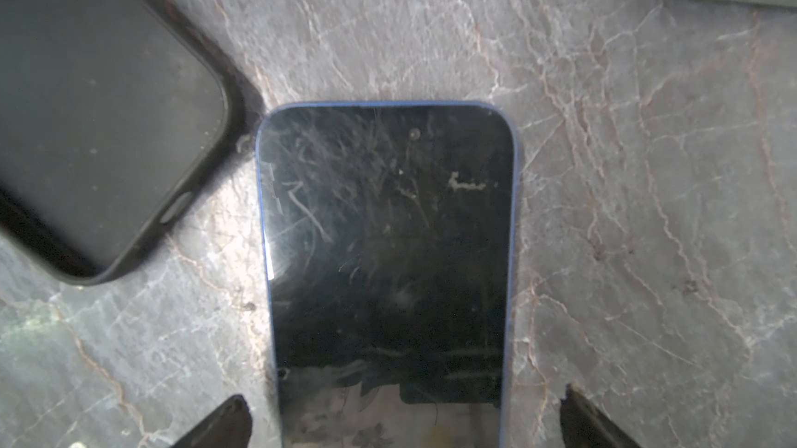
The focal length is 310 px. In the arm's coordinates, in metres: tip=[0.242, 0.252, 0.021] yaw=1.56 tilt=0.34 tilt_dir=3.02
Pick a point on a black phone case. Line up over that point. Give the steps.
Black phone case: pixel (64, 245)
Where the gripper would land: (398, 403)
Offset right in the image ≈ -0.102 m
Offset up in the image ≈ 0.047 m
Image right, in the arm's axes = (cos(yaw), sin(yaw)) = (cos(1.56), sin(1.56)) = (0.011, 1.000)
Image up, in the arm's axes = (-sin(yaw), cos(yaw)) = (-1.000, 0.011)
Move = offset right × image right + offset up × image up = -0.102 × (0.011, 1.000) + 0.047 × (-1.000, 0.011) = (-0.048, -0.101) m
Target = tip + move = (0.242, 0.252) + (-0.048, -0.101) = (0.194, 0.151) m
Distance to move = √((-0.048)² + (-0.101)²) = 0.112 m
Lined up to begin with (within 0.02 m)? 0.112 ≥ 0.02, so no
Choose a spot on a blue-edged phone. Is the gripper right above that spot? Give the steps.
Blue-edged phone: pixel (386, 184)
Where the gripper would land: (398, 403)
Offset right in the image ≈ -0.004 m
Offset up in the image ≈ 0.064 m
Image right, in the arm's axes = (cos(yaw), sin(yaw)) = (cos(1.56), sin(1.56)) = (0.011, 1.000)
Image up, in the arm's axes = (-sin(yaw), cos(yaw)) = (-1.000, 0.011)
Move = offset right × image right + offset up × image up = -0.004 × (0.011, 1.000) + 0.064 × (-1.000, 0.011) = (-0.064, -0.003) m
Target = tip + move = (0.242, 0.252) + (-0.064, -0.003) = (0.178, 0.249) m
Distance to move = √((-0.064)² + (-0.003)²) = 0.064 m
Lined up (within 0.02 m)? 0.064 ≥ 0.02, so no
